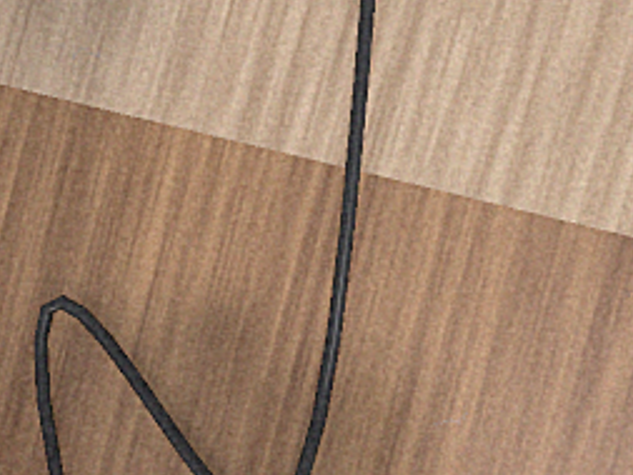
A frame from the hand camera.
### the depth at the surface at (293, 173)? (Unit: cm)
About 23.0 centimetres

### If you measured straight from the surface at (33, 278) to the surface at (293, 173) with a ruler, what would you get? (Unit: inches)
About 2.7 inches

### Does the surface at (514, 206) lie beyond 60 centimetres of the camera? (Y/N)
N

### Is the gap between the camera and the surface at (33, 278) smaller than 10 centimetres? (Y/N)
N

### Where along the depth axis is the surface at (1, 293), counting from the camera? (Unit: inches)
About 9.2 inches

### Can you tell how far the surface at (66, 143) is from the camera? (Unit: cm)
About 23.5 centimetres

